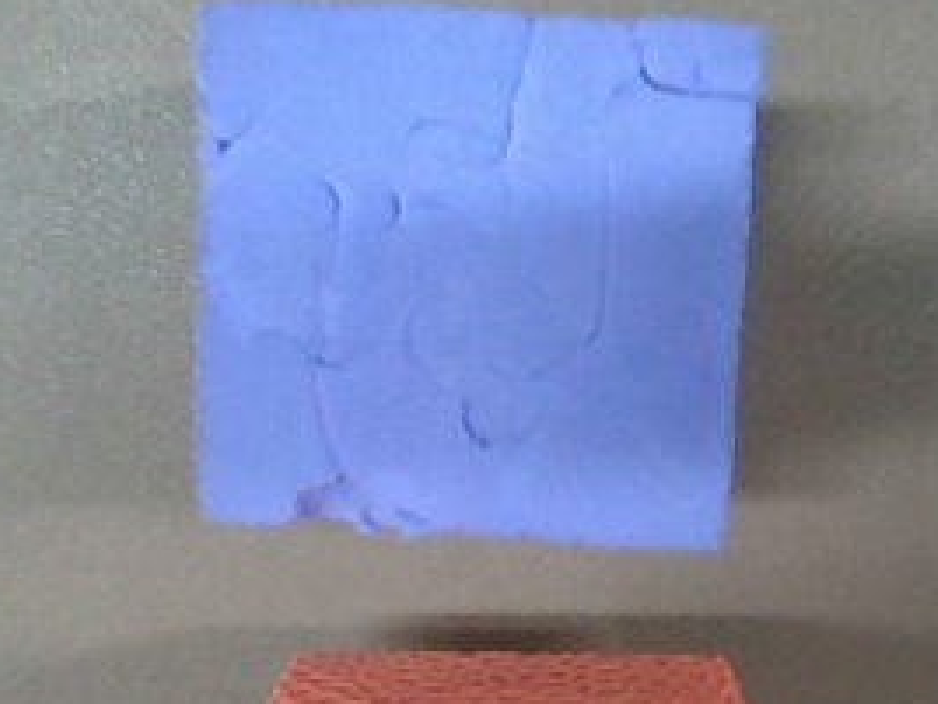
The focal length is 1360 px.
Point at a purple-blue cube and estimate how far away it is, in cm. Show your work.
Position in the image: (481, 208)
Endpoints: (204, 259), (742, 288)
Apparent size = √((742 - 204)² + (288 - 259)²) = 539 px
Real size ≈ 6.0 cm
Depth = focal length × real size / apparent size = 1360 × 6.0 / 539 = 15.1 cm
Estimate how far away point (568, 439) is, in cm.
15.6
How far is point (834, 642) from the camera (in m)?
0.221
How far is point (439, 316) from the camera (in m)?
0.152
